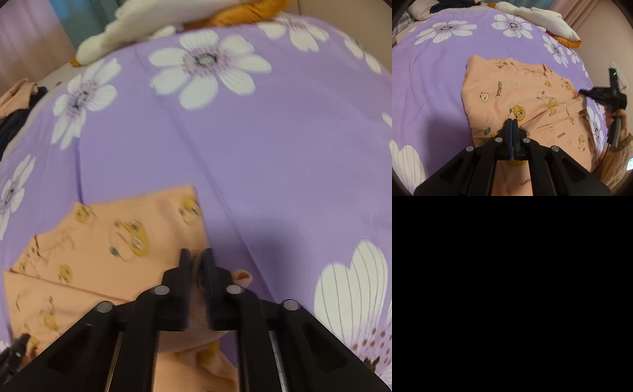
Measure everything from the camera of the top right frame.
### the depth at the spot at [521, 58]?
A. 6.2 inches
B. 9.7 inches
B

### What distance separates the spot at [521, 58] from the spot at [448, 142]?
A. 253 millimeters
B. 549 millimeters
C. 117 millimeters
A

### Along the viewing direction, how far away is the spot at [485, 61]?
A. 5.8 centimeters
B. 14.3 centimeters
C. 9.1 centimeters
B

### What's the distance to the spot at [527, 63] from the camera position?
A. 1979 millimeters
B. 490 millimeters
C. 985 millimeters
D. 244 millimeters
D

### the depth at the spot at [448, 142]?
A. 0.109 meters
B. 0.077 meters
B

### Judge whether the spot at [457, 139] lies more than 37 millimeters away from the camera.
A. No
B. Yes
B

